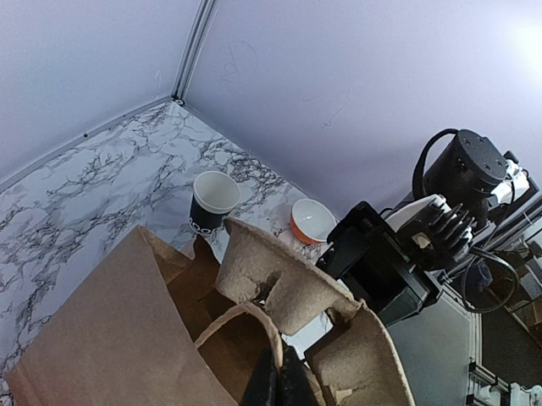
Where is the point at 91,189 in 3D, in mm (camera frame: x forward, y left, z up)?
(500, 375, 40)

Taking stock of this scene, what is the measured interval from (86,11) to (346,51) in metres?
0.56

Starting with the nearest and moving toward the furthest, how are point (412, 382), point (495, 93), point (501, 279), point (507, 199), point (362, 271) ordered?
point (362, 271) < point (507, 199) < point (495, 93) < point (412, 382) < point (501, 279)

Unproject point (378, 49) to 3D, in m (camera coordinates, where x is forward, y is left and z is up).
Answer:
(0.546, -0.230, 0.357)

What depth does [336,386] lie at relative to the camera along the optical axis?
0.502 ft

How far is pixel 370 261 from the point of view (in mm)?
204

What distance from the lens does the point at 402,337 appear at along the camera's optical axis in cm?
61.1

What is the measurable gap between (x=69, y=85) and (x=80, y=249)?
341 millimetres

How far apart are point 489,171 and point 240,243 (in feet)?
0.65

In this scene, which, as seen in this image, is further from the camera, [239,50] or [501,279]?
[501,279]

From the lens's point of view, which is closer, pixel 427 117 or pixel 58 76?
pixel 58 76

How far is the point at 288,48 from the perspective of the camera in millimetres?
635

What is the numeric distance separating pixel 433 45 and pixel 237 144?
59.4 cm

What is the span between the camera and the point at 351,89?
62.9 centimetres

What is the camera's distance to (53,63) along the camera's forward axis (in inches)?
14.93

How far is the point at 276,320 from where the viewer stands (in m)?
0.17

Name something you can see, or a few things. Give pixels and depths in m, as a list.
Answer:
- white-topped cup (212, 202): 0.485 m

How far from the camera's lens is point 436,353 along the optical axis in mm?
621
